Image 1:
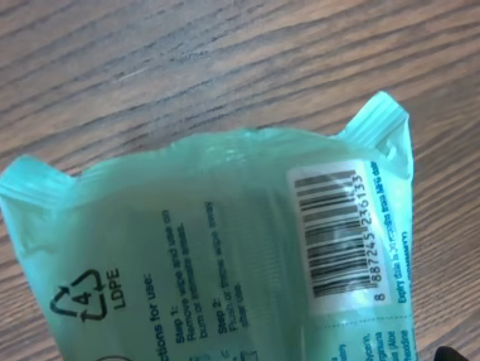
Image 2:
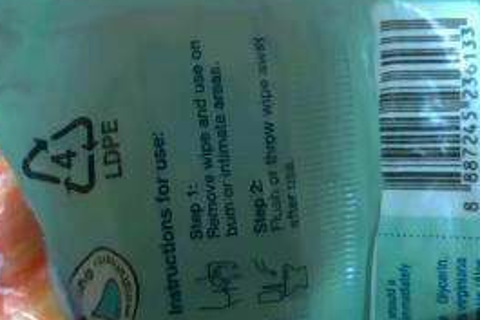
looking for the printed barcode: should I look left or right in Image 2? right
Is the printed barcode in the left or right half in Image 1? right
